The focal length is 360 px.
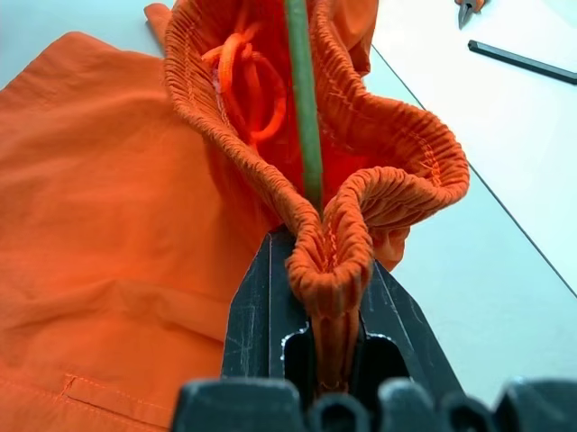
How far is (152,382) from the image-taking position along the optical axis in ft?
0.557

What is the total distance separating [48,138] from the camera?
0.228 m

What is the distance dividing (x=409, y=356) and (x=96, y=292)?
0.174 meters

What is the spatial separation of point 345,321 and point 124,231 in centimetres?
17.9

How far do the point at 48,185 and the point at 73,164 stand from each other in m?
0.021

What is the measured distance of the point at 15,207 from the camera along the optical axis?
200 mm

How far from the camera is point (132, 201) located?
0.713 feet

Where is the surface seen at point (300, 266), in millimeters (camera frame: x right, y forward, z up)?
(3, 62, -9)

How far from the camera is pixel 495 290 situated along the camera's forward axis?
0.794 feet

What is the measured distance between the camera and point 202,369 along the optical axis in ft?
0.582

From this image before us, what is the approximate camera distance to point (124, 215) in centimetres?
21.1

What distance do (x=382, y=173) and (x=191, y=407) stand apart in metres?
0.053

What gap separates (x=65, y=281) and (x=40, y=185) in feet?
0.217

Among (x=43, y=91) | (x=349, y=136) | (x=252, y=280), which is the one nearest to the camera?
(x=252, y=280)

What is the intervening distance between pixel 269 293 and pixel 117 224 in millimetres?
173

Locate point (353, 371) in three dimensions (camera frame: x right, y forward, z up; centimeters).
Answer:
(1.2, 6.3, -2.8)

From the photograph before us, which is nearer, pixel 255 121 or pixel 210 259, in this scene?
pixel 255 121

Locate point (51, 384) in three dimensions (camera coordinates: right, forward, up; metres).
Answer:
(-0.105, 0.160, -0.078)

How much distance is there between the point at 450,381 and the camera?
55 mm

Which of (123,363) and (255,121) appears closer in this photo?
(255,121)

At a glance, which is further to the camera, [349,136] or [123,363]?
[123,363]

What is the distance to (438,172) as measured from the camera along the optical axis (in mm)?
81

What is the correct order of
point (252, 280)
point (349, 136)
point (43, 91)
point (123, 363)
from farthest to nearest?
point (43, 91) → point (123, 363) → point (349, 136) → point (252, 280)
